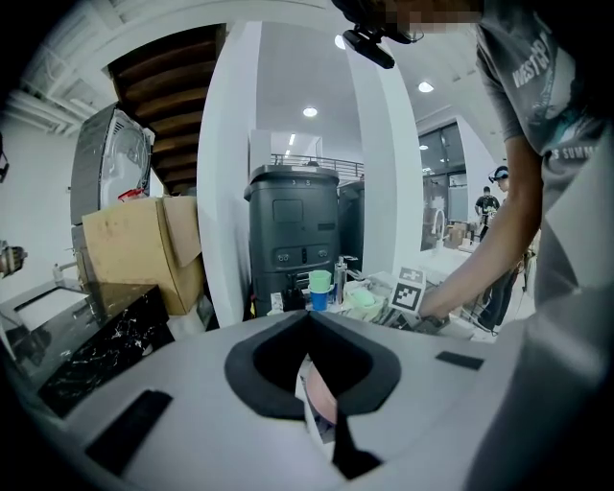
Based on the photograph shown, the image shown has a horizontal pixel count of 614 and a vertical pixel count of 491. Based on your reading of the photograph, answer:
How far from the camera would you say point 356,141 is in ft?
13.023

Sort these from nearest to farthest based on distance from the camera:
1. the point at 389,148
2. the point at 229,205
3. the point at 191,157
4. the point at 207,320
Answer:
the point at 389,148, the point at 229,205, the point at 207,320, the point at 191,157

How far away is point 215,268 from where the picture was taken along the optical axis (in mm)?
623

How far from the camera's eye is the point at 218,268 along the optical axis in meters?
0.627

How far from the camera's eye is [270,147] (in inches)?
63.98

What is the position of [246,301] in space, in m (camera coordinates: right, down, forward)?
(-0.458, 0.448, 1.012)

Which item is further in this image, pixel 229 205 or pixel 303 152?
pixel 303 152

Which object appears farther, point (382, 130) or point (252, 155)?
point (252, 155)

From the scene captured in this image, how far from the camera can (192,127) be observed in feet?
3.980

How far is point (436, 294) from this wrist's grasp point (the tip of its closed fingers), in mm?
305

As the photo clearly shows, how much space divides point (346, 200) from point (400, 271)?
36.87 inches

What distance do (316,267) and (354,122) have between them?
15.852ft

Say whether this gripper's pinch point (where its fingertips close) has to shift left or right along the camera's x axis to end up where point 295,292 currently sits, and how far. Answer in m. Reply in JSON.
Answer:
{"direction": "left", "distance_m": 0.042}

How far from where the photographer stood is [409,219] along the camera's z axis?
1.947ft

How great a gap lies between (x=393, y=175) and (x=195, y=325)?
4.658ft

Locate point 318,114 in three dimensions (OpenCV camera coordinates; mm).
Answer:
(349, -3576, 3255)

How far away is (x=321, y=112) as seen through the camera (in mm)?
3207

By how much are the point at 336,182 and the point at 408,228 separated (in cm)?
48.8

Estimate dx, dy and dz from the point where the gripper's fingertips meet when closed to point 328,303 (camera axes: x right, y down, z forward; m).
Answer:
(0.069, 0.159, 0.371)

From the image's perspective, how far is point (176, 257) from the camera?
1.425 feet

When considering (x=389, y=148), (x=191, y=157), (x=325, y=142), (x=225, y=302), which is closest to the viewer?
(x=389, y=148)

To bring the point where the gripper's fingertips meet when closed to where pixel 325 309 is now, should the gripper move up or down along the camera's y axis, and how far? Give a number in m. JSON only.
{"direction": "down", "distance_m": 0.165}

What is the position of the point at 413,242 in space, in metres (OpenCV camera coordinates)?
(0.534, -0.003, 0.625)

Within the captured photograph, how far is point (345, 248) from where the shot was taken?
1.195 metres

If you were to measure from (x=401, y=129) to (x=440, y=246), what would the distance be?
904mm

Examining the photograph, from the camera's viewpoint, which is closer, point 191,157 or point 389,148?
point 389,148

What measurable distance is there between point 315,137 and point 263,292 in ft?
15.493
